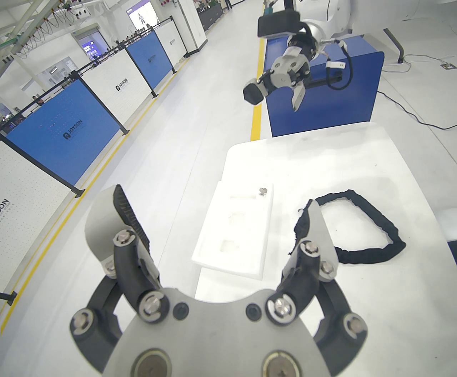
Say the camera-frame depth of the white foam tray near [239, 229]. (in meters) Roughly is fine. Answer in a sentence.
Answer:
From the lens, the white foam tray near [239, 229] is about 0.51m away.
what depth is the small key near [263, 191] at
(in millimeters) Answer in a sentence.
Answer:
The estimated depth of the small key near [263, 191] from the camera is 550mm.
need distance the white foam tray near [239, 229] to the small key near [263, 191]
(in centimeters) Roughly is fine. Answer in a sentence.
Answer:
Going straight from the white foam tray near [239, 229] to the small key near [263, 191] covers 15cm.
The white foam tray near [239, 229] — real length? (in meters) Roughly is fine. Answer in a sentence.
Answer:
Judging from the image, the white foam tray near [239, 229] is about 0.31m long.
